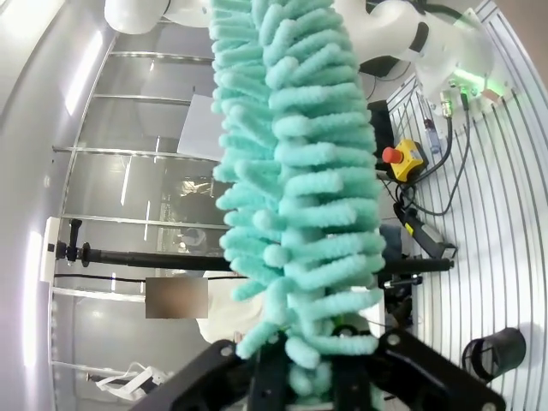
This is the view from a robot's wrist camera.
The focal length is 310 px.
> Which is further off, the spot at <139, 293> or the spot at <462, 310>?
spot at <139, 293>
> Which one's further back, the spot at <111, 236> or the spot at <360, 247>?
spot at <111, 236>
> Say the depth of the spot at <206, 76>. Answer in centimetres.
294
> Depth of the spot at <94, 111> minus depth of the spot at <453, 56> in centimetres?
212
> Distance from the spot at <360, 247> to the spot at <462, 310> in centimetres?
53
> Work out how far the spot at <139, 293> is from the spot at <453, 56>. Answer in centimetres.
235
